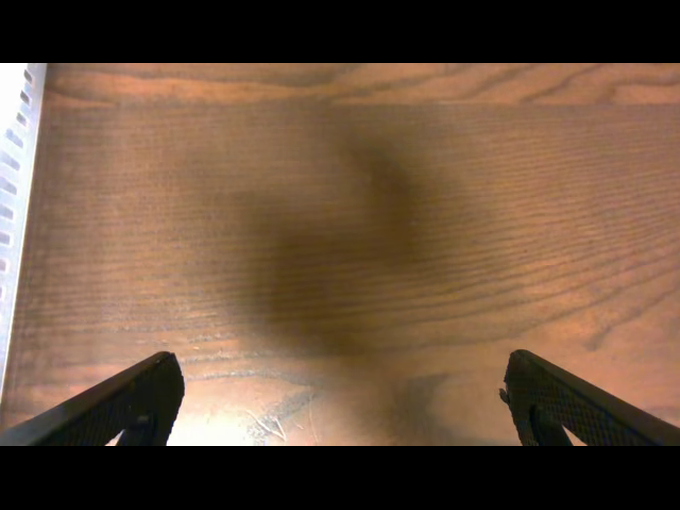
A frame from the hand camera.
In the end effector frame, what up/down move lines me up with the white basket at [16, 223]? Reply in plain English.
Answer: Measured in the wrist cam image, the white basket at [16, 223]'s vertical distance from the end effector's aim line is 8 millimetres up.
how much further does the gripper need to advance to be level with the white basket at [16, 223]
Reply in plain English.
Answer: To be level with the white basket at [16, 223], the gripper must still advance 105 millimetres.
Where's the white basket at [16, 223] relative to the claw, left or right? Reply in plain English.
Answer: From the hand's current position, the white basket at [16, 223] is to the left.
